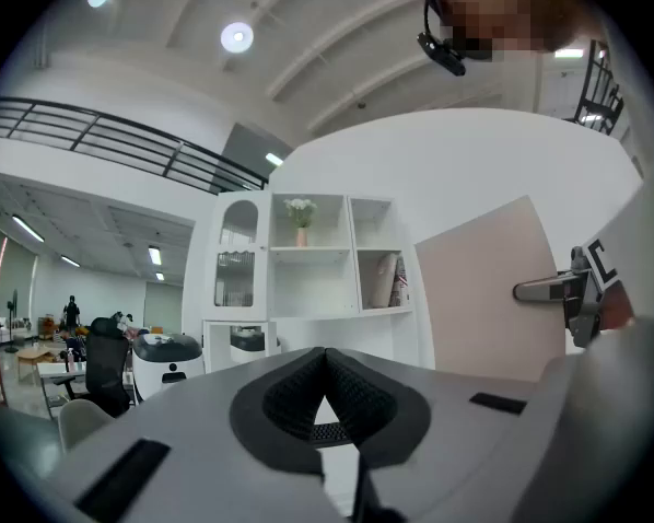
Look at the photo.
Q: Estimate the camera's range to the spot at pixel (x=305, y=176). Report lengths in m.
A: 1.97
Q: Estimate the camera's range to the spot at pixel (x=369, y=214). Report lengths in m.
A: 1.06
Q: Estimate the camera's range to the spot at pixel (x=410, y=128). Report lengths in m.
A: 1.13
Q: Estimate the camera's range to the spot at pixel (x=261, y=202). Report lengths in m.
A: 0.78
